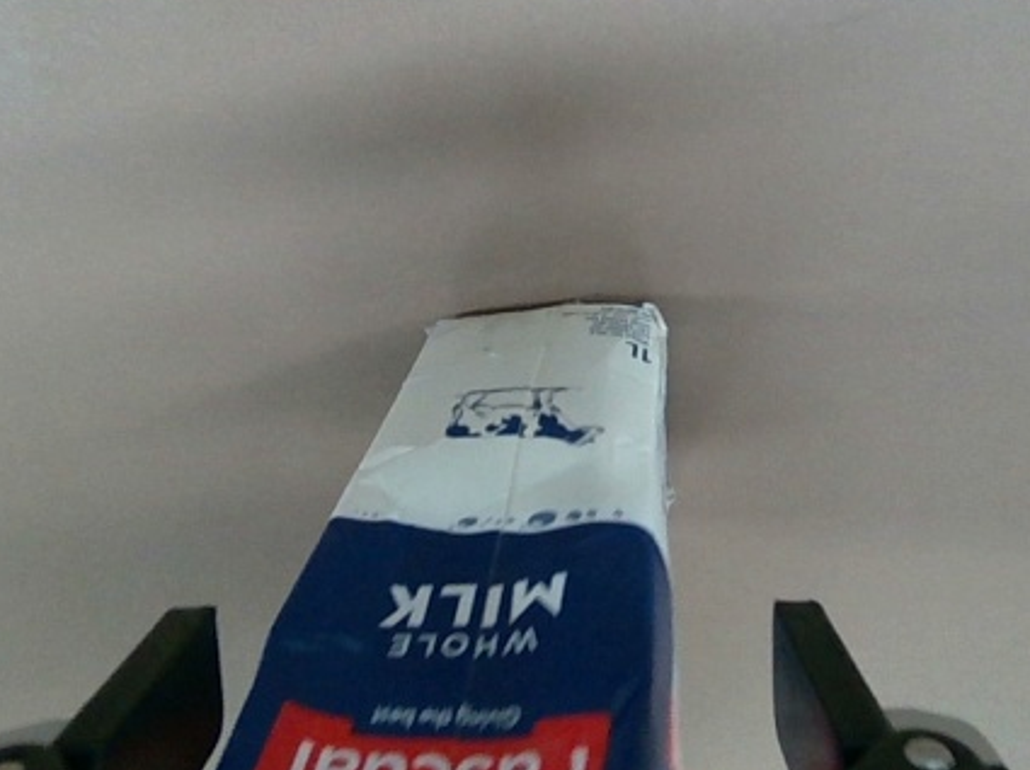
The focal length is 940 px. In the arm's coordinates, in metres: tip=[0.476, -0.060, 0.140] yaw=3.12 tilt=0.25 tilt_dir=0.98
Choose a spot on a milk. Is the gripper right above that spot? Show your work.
Milk: at (517, 543)
Going straight down, the gripper lands at: (581, 320)
Gap right in the image ≈ 0.003 m
Gap up in the image ≈ 0.011 m, ignoring height (the point only appears below the landing spot because of the viewpoint)
Image right, in the arm's axes = (cos(yaw), sin(yaw)) = (cos(3.12), sin(3.12)) = (-1.000, 0.022)
Image up, in the arm's axes = (-sin(yaw), cos(yaw)) = (-0.022, -1.000)
Move = gap right × image right + gap up × image up = 0.003 × (-1.000, 0.022) + 0.011 × (-0.022, -1.000) = (-0.003, -0.011) m
Target = tip + move = (0.476, -0.060) + (-0.003, -0.011) = (0.473, -0.071) m
Distance to move = √((-0.003)² + (-0.011)²) = 0.011 m
Lined up (within 0.02 m)? 0.011 < 0.02, so yes
